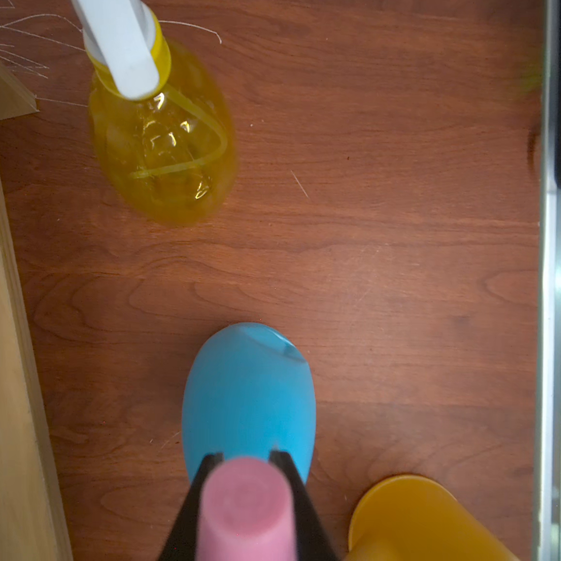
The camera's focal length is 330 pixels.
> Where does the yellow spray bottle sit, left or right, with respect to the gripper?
Left.
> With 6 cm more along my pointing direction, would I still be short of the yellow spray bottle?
Yes.
